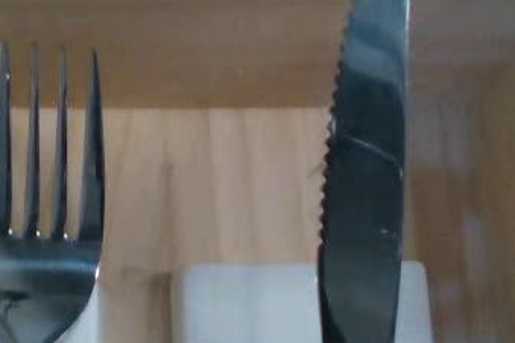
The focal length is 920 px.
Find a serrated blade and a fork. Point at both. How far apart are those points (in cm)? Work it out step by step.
Serrated blade: at (362, 205), depth ≈ 16.7 cm
Fork: at (38, 278), depth ≈ 24.5 cm
Offset in the image plane ≈ 7.3 cm
Depth offset = 24.5 - 16.7 = 7.8 cm
Distance = √(offset in the image plane² + depth offset²) = √(7.3² + 7.8²) = 10.7 cm
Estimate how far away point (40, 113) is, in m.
0.272
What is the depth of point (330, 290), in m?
0.169
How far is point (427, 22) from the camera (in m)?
0.249
